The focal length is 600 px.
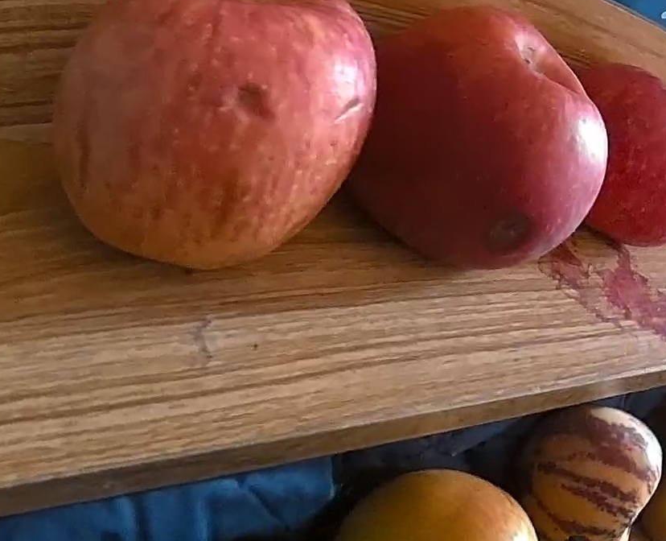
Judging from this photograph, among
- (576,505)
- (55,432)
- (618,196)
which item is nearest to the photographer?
(55,432)

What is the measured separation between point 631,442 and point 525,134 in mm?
97

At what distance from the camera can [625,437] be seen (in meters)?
0.15

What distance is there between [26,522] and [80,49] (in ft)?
0.28

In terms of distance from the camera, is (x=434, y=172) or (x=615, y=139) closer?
(x=434, y=172)

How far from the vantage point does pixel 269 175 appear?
10.4 centimetres

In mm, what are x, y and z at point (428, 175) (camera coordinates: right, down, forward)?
(21, -21, 132)

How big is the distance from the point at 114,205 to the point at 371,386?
63mm

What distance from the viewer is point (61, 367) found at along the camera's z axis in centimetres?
10.4

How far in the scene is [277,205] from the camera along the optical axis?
110 millimetres

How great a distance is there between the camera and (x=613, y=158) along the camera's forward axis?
167 millimetres

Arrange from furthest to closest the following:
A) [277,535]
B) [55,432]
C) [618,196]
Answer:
[618,196], [277,535], [55,432]

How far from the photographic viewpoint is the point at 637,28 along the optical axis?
0.19 m

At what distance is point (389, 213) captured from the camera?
14.4 cm

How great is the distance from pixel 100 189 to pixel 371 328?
6.5 centimetres

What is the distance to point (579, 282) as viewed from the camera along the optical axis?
171mm

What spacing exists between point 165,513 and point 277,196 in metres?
0.06

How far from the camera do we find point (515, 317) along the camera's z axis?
15.0 cm

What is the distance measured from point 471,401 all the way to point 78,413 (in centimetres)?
8.3

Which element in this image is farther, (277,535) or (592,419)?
(592,419)

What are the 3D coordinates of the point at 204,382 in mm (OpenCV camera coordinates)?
(-25, 20, 111)

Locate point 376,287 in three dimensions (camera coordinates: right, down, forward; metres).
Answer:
(0.010, 0.004, 0.141)

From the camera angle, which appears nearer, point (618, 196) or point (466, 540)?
point (466, 540)
